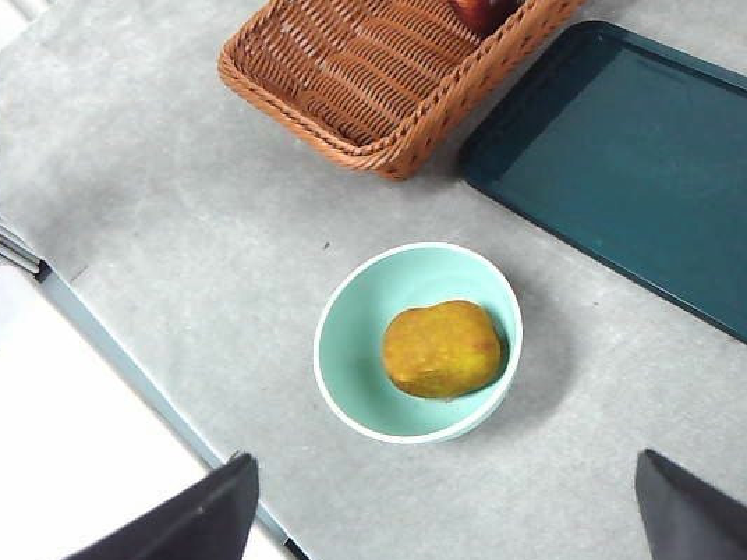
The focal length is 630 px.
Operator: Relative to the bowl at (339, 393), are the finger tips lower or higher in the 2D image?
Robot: Lower.
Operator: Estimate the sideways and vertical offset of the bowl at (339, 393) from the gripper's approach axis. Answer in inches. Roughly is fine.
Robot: 2 inches to the left / 4 inches down.
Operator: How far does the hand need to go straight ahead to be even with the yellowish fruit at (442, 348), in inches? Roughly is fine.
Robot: 9 inches.
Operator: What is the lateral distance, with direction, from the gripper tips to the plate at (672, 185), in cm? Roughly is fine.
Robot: 14 centimeters to the right.
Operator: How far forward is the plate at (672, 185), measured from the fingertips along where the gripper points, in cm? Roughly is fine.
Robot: 30 centimeters.
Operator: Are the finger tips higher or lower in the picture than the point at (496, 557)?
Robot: Higher.
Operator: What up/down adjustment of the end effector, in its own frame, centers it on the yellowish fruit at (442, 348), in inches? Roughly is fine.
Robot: 3 inches down.
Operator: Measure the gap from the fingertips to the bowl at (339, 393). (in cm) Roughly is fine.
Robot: 24 centimeters.
